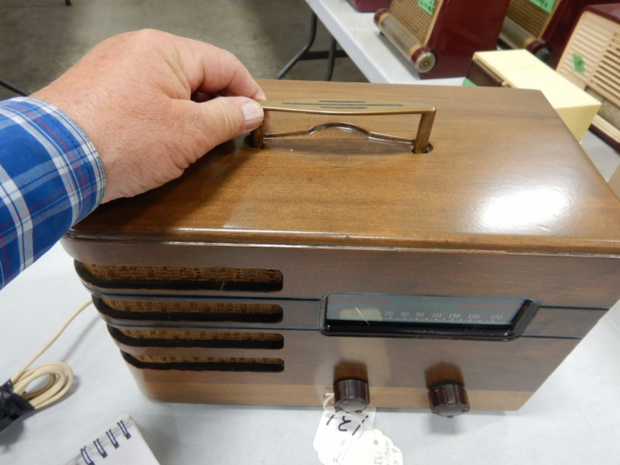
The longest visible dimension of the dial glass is 122 mm.
